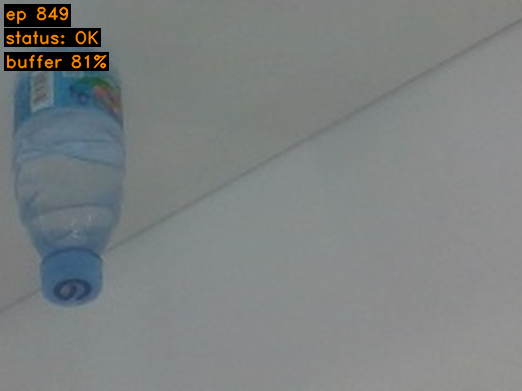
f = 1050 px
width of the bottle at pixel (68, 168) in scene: 2.5 in.
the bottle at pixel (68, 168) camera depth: 22.3 in.
